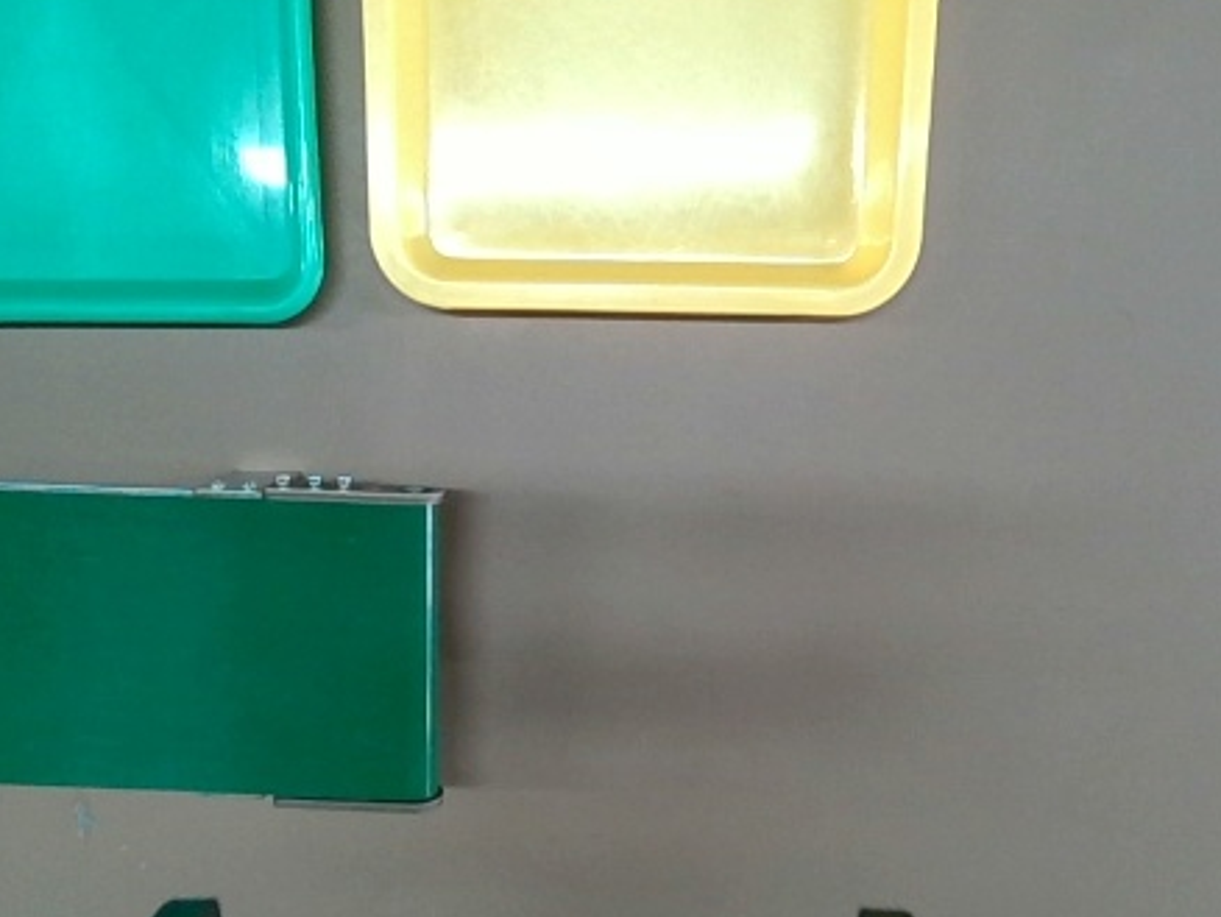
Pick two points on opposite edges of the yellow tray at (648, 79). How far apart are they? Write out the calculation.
Real size ≈ 26.5 cm
Opposite edges: (369, 93), (929, 93)
Size in the image = 929 - 369 = 560 px
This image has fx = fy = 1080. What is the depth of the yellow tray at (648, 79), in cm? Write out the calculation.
Depth = focal length × real size / size in the image = 1080 × 26.5 / 560 = 51.1 cm
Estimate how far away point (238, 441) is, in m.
0.564
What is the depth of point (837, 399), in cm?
55.7
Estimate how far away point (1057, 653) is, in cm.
58.5
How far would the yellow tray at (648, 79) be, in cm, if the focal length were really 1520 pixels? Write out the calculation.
Depth = focal length × real size / size in the image = 1520 × 26.5 / 560 = 71.9 cm
